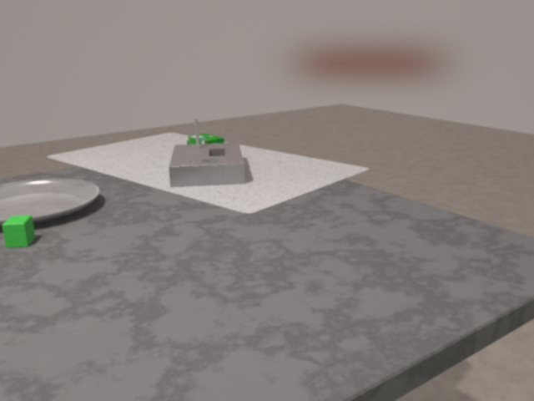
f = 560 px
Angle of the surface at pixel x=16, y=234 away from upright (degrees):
0
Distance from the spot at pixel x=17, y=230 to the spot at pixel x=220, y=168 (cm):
36.6
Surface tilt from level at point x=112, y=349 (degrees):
0
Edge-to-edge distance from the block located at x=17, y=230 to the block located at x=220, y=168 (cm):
27.3
